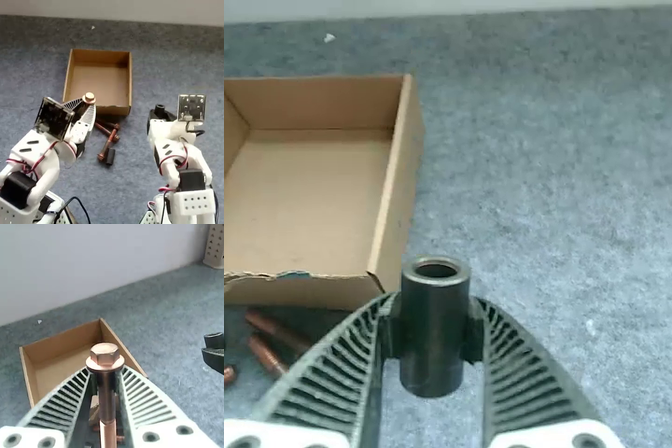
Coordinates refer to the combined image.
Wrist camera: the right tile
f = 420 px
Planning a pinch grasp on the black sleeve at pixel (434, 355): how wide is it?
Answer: The estimated width of the black sleeve at pixel (434, 355) is 1.7 centimeters.
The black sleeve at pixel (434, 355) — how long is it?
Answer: The longest measurement of the black sleeve at pixel (434, 355) is around 3.9 centimeters.
